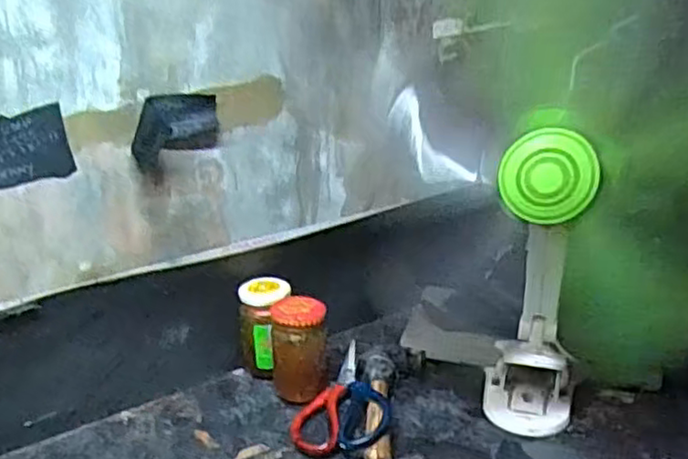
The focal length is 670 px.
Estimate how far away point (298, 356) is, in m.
0.714
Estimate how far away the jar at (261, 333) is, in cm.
79.4
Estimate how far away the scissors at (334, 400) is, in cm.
72.5
